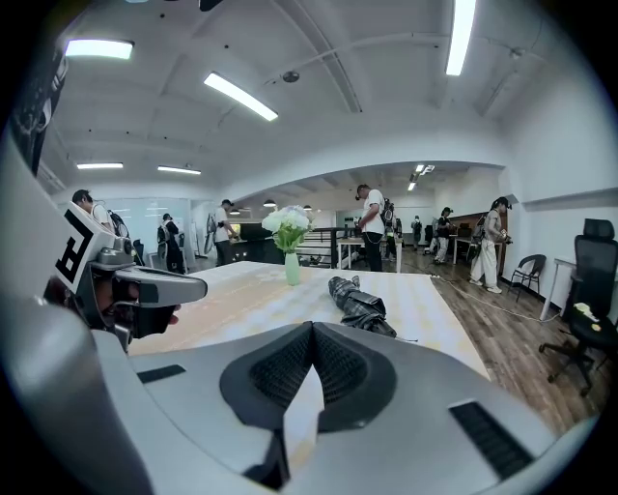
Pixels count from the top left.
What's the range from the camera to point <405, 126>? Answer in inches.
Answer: The camera is 79.3 in from point <405, 126>.
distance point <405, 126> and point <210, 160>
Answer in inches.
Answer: approx 226.7 in
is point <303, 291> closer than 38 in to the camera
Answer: yep
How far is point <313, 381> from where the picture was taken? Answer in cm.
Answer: I'd estimate 17.6 cm.
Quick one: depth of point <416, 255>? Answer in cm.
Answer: About 465.2 cm from the camera.
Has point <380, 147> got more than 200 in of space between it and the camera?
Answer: nope
